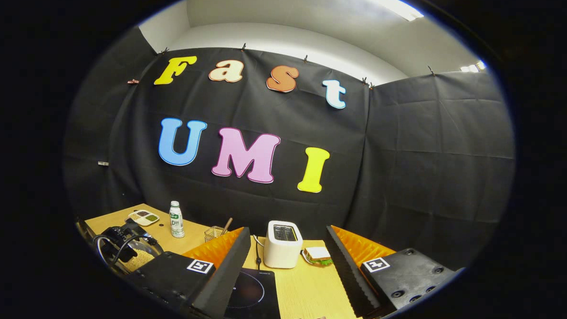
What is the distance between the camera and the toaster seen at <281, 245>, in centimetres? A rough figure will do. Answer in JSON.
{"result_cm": 46}

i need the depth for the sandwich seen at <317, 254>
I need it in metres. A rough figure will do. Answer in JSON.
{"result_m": 0.53}

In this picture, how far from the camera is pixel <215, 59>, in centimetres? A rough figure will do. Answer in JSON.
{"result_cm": 86}

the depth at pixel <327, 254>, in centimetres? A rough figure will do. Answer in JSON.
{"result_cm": 53}

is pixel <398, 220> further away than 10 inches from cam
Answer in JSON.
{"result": true}

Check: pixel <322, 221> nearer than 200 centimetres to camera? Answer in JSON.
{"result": true}

